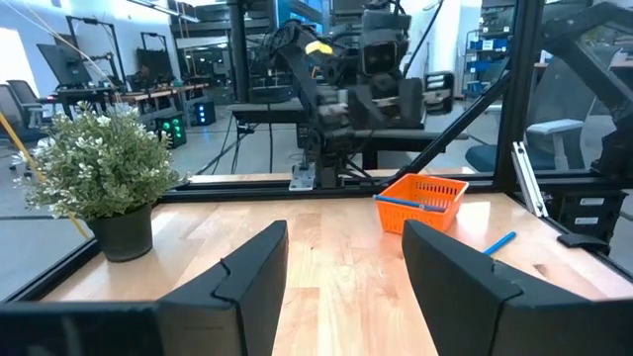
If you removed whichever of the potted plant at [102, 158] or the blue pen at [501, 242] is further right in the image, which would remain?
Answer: The potted plant.
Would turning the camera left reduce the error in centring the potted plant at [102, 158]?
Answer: Yes.
